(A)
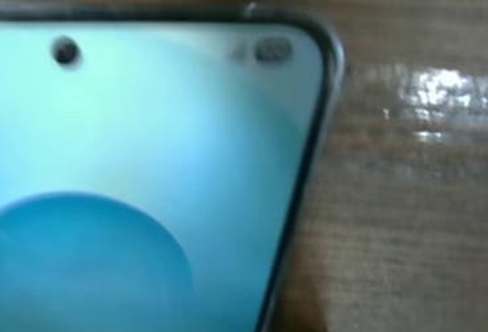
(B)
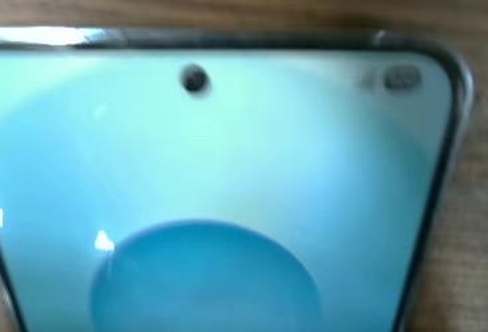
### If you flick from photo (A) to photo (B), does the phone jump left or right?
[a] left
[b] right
b

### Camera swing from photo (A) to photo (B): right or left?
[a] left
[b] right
a

